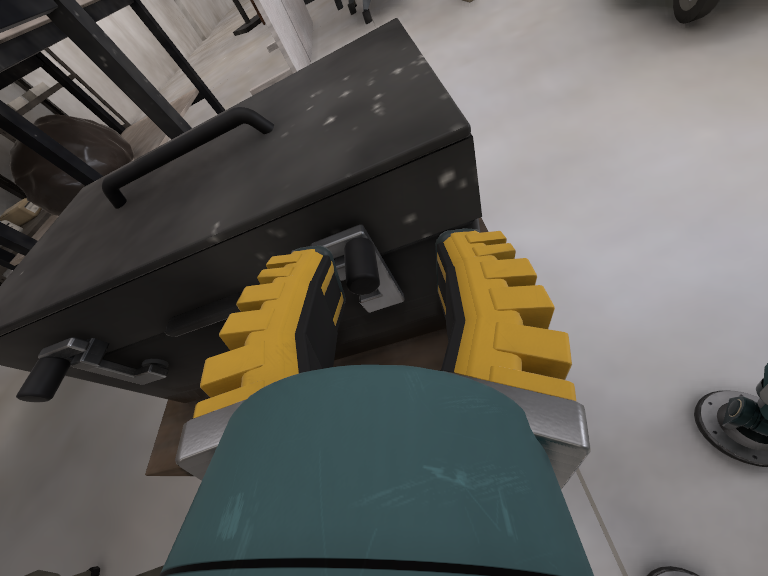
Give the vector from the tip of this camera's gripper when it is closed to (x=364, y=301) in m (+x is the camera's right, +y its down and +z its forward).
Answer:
(-0.014, 0.011, 0.070)

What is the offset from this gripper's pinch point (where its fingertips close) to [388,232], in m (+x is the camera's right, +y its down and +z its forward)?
(0.001, -0.029, 0.041)

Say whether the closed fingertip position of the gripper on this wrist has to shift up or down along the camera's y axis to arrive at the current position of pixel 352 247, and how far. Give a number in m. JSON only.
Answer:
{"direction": "up", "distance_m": 0.018}

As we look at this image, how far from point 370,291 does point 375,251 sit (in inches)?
1.10

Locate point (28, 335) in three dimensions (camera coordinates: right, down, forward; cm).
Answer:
(-23.7, 3.2, 19.0)

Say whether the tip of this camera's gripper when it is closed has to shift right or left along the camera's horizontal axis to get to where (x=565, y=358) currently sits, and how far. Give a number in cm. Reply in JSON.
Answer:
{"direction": "right", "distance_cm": 3.8}

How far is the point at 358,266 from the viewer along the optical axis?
12.9 cm

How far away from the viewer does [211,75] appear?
134.00 inches

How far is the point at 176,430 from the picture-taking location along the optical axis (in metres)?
0.318

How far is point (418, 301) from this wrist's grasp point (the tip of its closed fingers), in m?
0.106

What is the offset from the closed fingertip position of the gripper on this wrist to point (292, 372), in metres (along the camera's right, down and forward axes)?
(-0.024, 0.023, -0.047)

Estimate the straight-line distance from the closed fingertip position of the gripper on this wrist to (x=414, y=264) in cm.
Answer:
7.0

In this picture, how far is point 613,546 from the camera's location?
15.65 inches

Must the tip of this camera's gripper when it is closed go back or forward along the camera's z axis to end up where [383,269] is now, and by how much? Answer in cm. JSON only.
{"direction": "forward", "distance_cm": 4.6}

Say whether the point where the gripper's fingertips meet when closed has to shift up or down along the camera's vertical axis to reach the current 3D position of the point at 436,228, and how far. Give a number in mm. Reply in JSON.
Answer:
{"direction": "up", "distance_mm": 32}

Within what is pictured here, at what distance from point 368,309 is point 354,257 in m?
0.070

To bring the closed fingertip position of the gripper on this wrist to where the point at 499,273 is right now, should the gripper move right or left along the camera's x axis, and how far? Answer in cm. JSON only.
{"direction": "right", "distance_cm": 3.4}

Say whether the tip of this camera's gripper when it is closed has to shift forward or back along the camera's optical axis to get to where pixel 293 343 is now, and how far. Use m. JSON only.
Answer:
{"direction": "back", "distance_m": 0.039}

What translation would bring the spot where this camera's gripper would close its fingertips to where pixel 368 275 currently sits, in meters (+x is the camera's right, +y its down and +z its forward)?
(-0.008, -0.004, 0.009)
